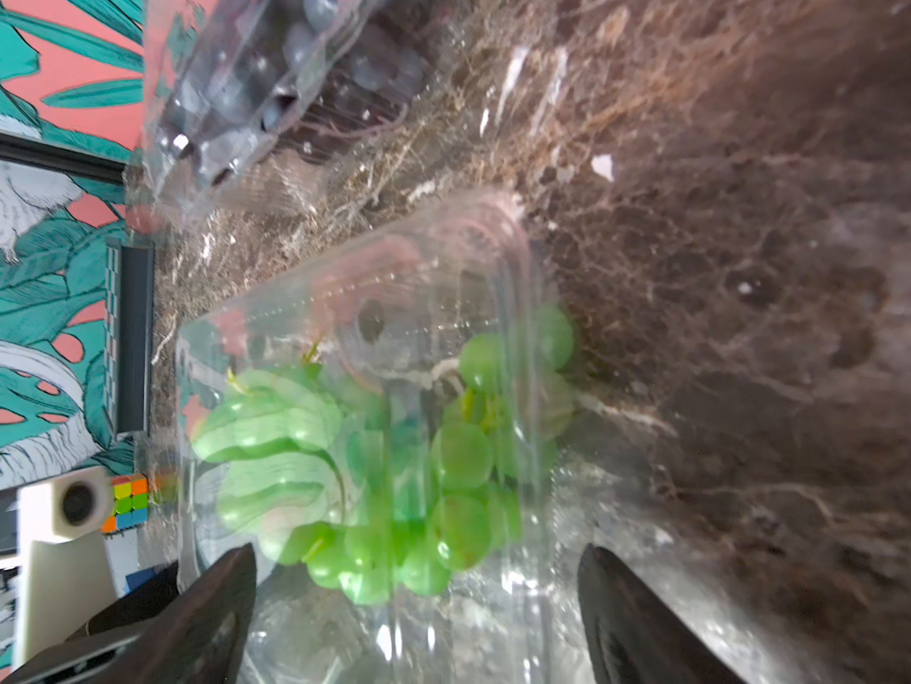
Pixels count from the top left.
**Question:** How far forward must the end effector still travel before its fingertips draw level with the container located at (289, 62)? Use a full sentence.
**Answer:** Ignoring sideways offset, the container located at (289, 62) is ahead of the fingertips along the gripper's axis by 8 cm.

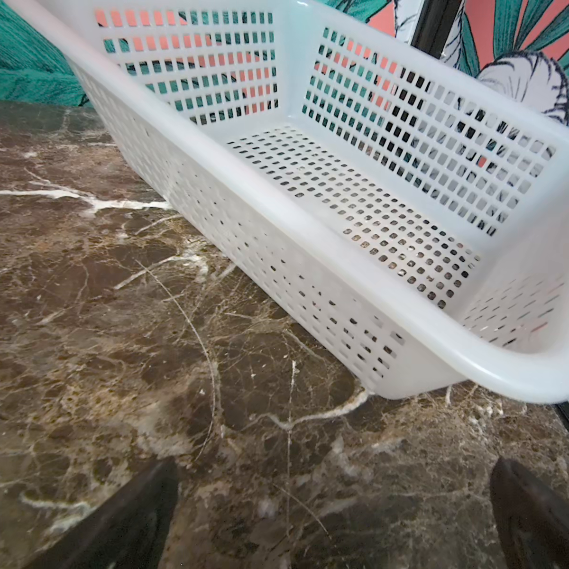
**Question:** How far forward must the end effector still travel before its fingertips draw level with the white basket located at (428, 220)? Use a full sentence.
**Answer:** Ignoring sideways offset, the white basket located at (428, 220) is ahead of the fingertips along the gripper's axis by 25 cm.

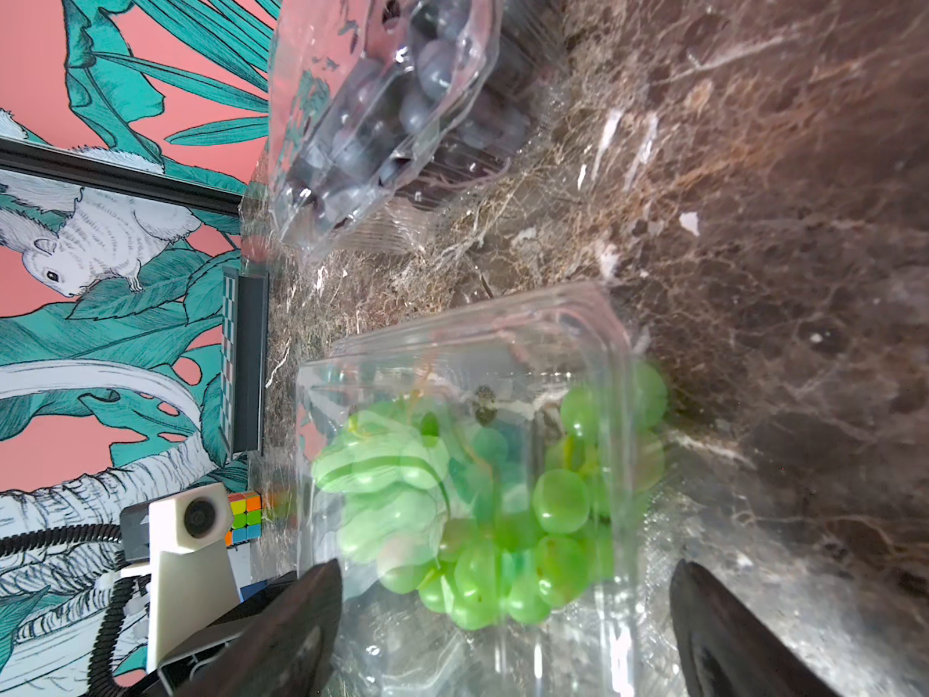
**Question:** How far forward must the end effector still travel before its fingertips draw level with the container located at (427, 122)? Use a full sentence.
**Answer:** Ignoring sideways offset, the container located at (427, 122) is ahead of the fingertips along the gripper's axis by 8 cm.

